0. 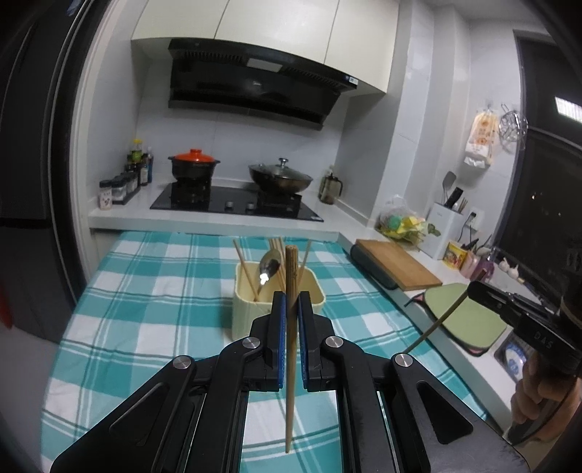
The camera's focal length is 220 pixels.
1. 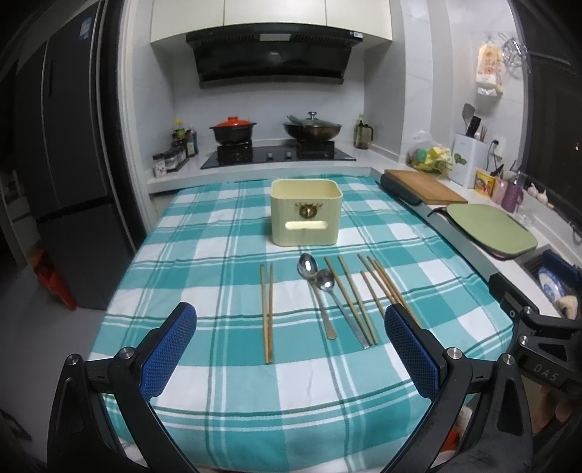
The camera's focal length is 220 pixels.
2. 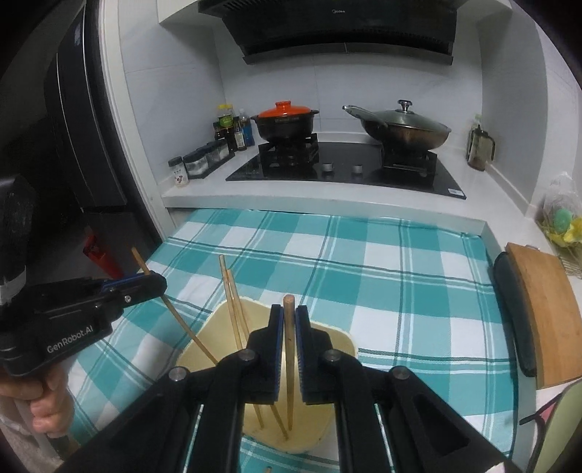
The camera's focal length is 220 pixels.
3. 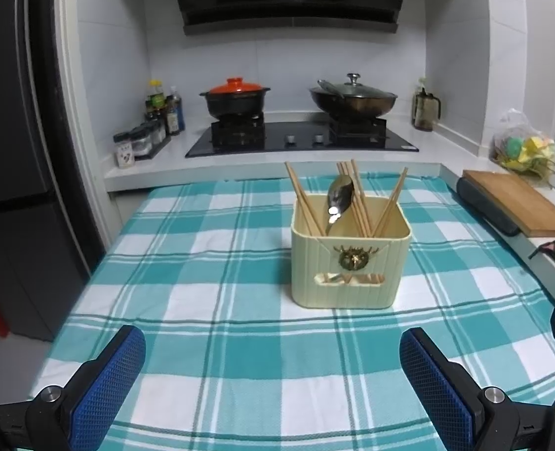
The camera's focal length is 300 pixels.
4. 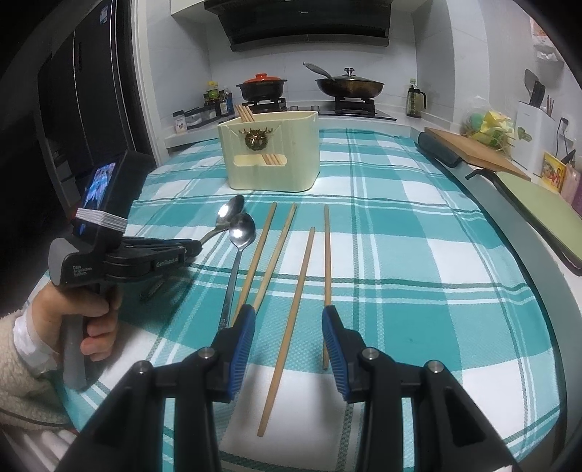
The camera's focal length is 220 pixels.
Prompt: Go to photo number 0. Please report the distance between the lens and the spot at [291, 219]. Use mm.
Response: ~947 millimetres.

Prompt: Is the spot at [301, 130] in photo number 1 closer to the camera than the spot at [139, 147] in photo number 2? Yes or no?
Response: No.

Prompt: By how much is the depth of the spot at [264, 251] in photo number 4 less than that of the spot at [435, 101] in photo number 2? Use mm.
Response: 378 millimetres.

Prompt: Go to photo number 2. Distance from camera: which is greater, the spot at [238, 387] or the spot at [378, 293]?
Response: The spot at [378, 293].

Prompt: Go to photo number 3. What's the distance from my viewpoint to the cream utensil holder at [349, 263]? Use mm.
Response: ~379 millimetres.

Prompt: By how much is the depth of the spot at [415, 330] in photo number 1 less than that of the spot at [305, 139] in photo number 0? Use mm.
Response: 1201 millimetres.

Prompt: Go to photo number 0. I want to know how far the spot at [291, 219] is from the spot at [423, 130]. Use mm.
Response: ~839 millimetres.

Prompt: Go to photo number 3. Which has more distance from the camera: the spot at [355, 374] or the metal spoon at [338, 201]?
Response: The metal spoon at [338, 201].

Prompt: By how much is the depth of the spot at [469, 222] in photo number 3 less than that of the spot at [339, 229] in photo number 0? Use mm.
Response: 344 millimetres.

